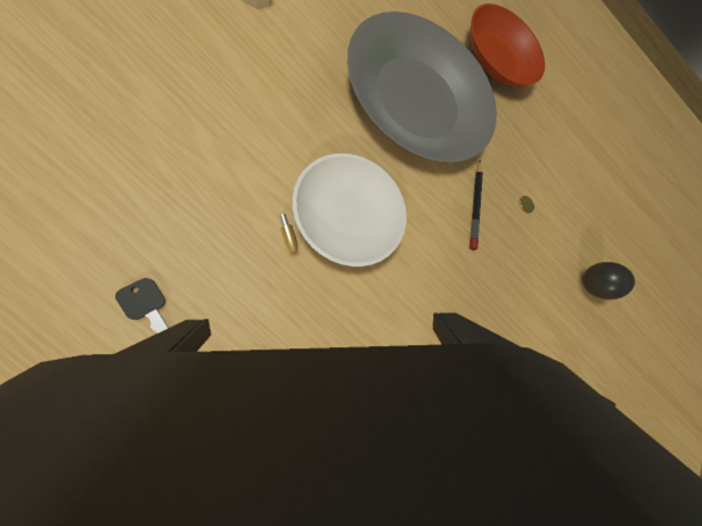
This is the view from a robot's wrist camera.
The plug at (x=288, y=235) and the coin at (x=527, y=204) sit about 0.28 metres from each other.
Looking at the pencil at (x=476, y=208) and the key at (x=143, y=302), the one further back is the pencil.
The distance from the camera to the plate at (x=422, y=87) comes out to 0.30 metres.
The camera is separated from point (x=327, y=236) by 0.23 metres.
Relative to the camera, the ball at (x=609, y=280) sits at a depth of 0.29 metres.
